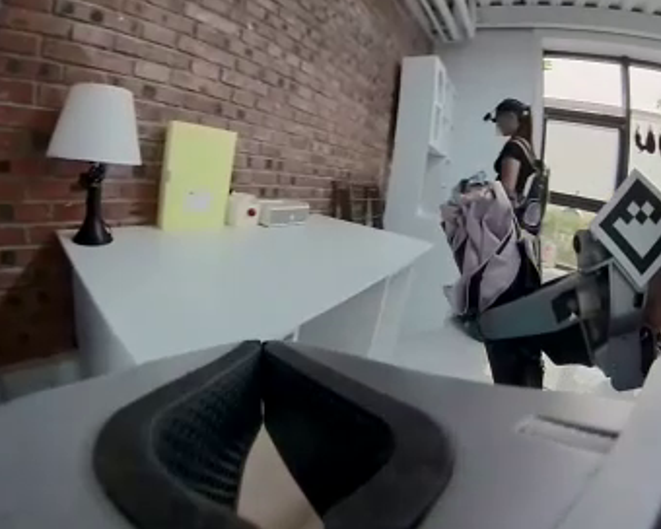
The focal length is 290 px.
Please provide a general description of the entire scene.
The photo shows a bright room with a brick wall, a white table and a tall white cabinet. A lamp, an upright yellow object and some small white items are on the table. To the right, a person stands near large windows, and a gripper with a black-and-white marker holds crumpled pale purple fabric.
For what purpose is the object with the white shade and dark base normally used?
It is a lamp, which is normally used to provide light.
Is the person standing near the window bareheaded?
No, the person is wearing a dark cap.
Compute the depth difference, the spot at pixel column 146, row 34 minus the point seen at column 488, row 242. Answer in meters.
0.271
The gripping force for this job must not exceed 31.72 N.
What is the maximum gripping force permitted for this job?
The maximum permitted gripping force is 31.72 N.
Need depth of the spot at pixel column 471, row 197 from the camera. Answer in meters.
0.269
